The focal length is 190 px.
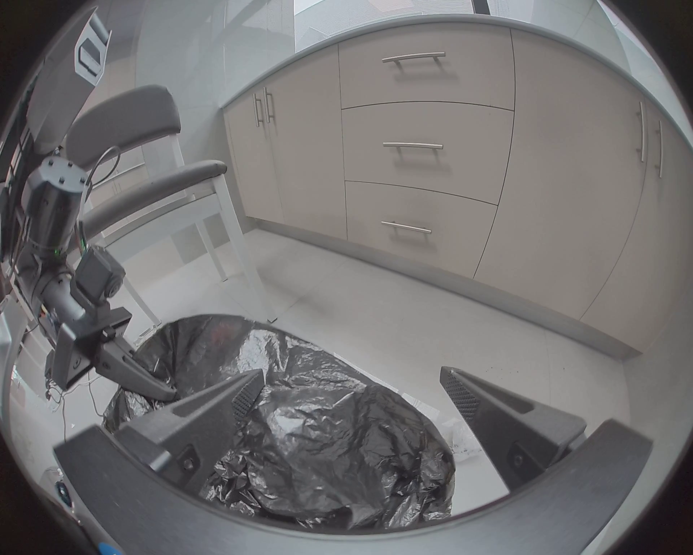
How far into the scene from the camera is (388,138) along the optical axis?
416mm

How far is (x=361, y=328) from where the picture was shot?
51.2 centimetres

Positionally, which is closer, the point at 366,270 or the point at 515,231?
the point at 515,231

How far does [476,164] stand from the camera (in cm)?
33.4

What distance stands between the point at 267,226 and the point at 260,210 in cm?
16.5

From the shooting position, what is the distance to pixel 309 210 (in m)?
0.731

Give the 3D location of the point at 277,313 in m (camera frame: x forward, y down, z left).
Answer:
(0.569, 0.116, 0.223)

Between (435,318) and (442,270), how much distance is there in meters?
0.171

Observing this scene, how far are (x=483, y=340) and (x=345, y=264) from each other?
56.0cm

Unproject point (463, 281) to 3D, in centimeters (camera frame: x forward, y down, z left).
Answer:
(55.8, 1.4, -38.6)

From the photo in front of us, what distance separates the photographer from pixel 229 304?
60.4 centimetres

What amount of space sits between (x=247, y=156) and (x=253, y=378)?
1.061 metres

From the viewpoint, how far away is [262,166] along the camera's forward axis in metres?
0.750

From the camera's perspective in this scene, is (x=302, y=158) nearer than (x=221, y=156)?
Yes

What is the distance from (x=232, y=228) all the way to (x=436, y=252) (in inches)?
21.10

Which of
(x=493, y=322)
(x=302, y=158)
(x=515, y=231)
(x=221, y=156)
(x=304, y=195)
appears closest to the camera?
(x=515, y=231)

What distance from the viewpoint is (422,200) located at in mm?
462

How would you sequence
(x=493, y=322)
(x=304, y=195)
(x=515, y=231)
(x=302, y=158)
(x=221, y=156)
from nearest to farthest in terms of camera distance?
(x=515, y=231), (x=493, y=322), (x=302, y=158), (x=304, y=195), (x=221, y=156)

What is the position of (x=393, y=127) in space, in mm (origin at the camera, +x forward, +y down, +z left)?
(392, -383, -120)

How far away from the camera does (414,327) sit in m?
0.502

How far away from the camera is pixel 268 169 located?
73.8 centimetres

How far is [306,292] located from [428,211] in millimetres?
464
